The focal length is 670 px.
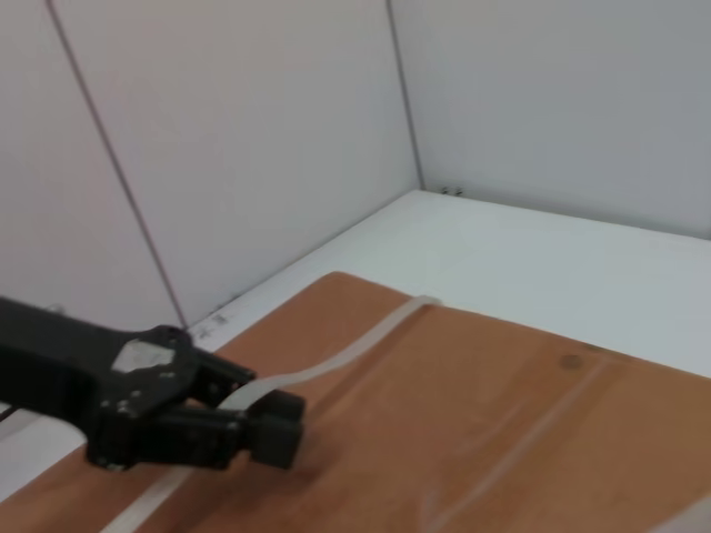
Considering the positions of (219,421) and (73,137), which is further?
(73,137)

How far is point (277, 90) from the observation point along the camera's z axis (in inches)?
34.88

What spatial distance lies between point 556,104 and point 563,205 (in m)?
0.137

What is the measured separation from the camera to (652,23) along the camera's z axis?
0.682 m

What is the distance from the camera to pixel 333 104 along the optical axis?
3.130 feet

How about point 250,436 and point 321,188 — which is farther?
point 321,188

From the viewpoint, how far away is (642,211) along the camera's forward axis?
2.616ft

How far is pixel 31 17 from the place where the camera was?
2.216 feet

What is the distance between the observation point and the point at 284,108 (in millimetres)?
901

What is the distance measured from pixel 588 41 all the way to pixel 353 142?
0.363 m

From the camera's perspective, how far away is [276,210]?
929 mm

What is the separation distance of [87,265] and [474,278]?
17.56 inches

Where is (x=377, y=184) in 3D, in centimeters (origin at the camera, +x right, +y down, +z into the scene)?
(2.2, -13.0, 104.7)

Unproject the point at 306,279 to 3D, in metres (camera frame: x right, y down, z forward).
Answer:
(-0.077, 0.015, 0.904)

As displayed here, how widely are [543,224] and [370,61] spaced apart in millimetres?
350

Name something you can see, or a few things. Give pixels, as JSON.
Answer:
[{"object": "strap", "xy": [356, 345]}]

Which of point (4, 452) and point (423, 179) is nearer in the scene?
point (4, 452)

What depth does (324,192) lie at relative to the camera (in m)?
0.980
